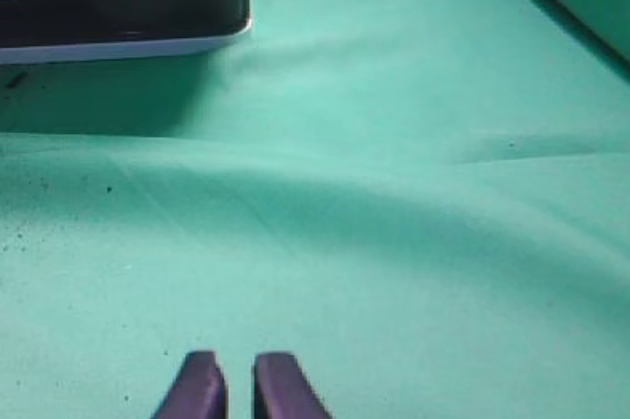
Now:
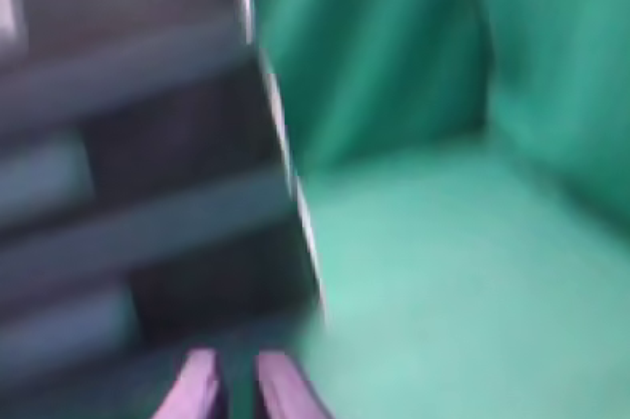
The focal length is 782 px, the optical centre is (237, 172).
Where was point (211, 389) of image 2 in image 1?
on the gripper
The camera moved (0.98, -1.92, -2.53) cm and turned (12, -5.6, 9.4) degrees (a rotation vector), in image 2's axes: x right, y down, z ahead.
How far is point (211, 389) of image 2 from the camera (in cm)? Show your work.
Same point in image 1: it moves with the camera, so can't triangulate
Depth ≈ 10.0 cm
